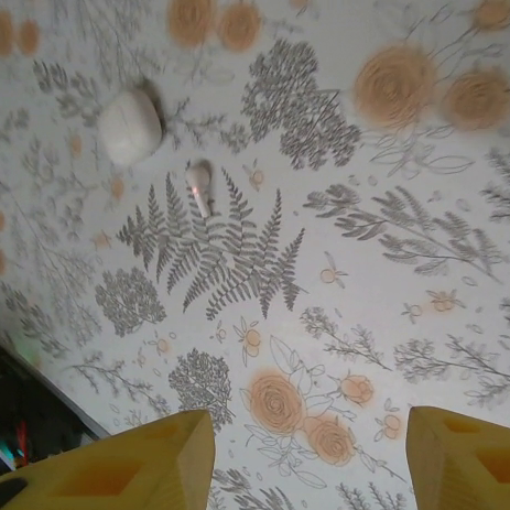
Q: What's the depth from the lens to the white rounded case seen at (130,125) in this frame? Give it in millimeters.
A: 279 mm
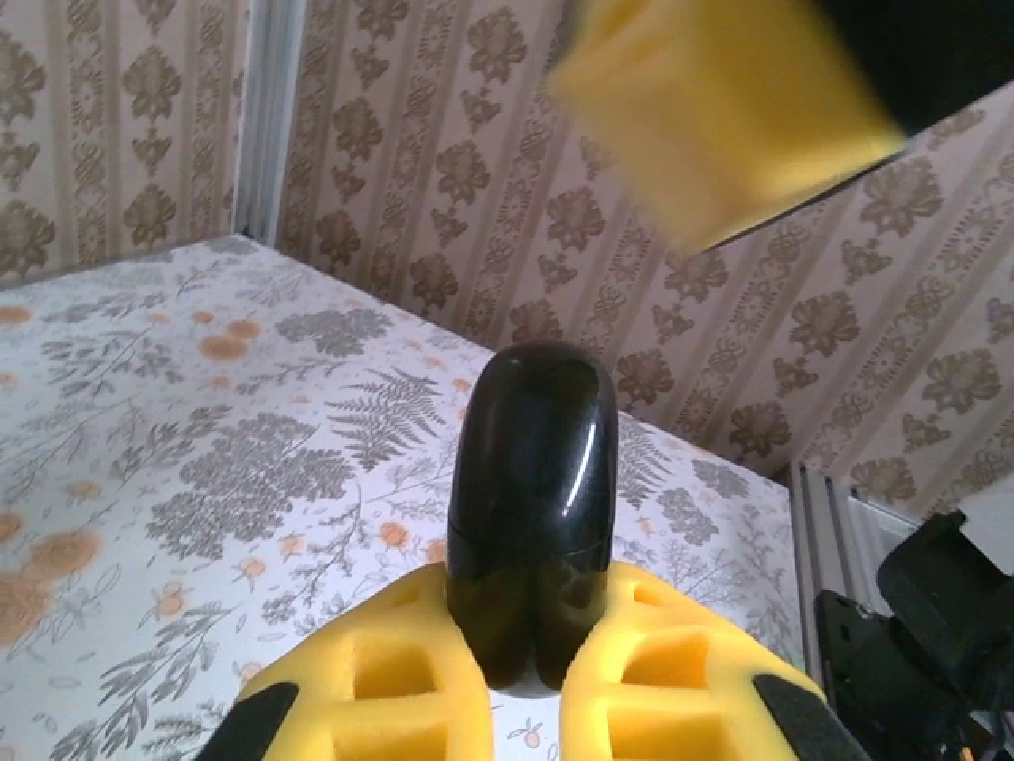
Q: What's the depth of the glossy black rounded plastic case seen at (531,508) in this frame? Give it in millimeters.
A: 67 mm
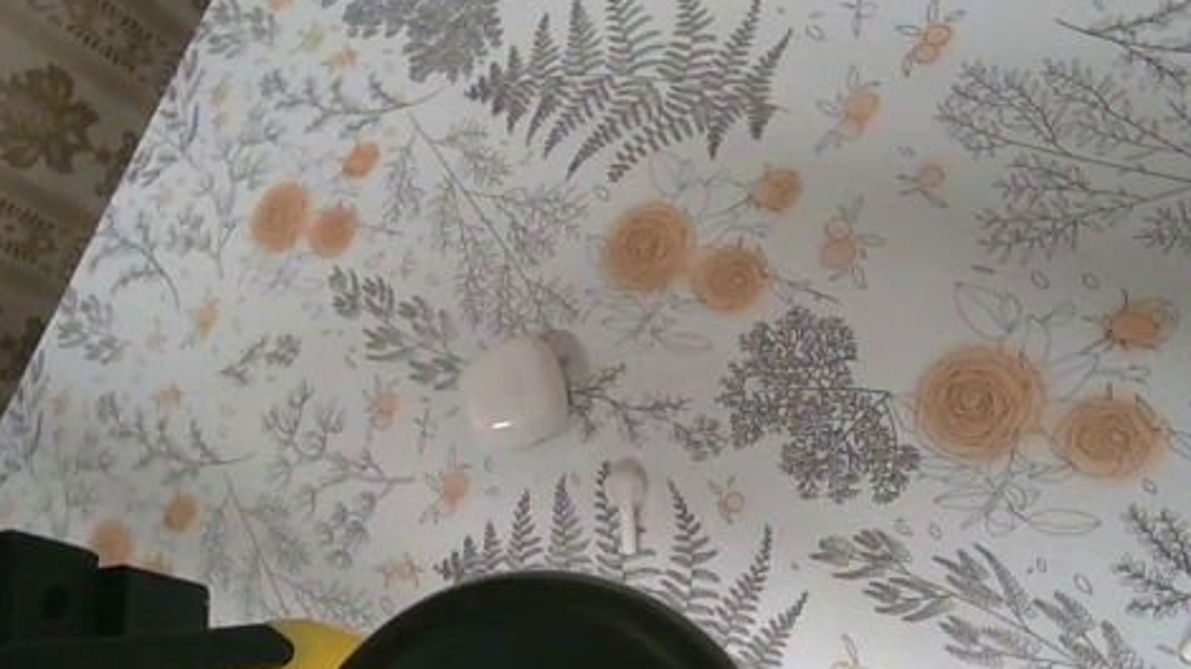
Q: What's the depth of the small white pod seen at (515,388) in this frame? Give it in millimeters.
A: 406 mm
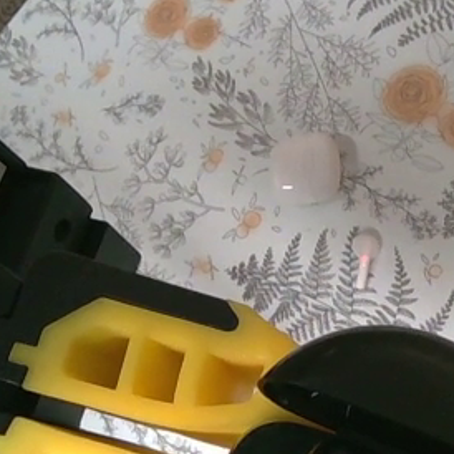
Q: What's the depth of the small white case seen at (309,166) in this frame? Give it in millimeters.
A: 398 mm
